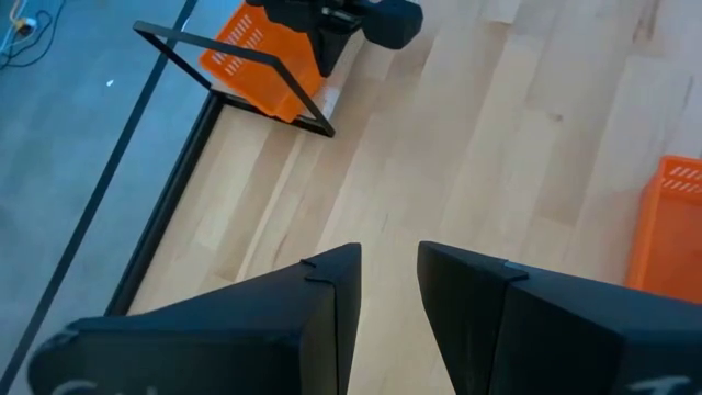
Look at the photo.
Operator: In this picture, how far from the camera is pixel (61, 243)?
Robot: about 150.3 cm
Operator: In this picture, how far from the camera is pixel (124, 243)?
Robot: about 144.2 cm
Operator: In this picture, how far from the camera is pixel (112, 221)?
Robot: about 148.3 cm
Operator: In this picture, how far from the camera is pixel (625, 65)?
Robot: about 46.6 cm
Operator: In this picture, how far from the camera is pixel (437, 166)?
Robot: about 47.9 cm
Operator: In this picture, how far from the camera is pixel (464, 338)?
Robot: about 6.9 cm
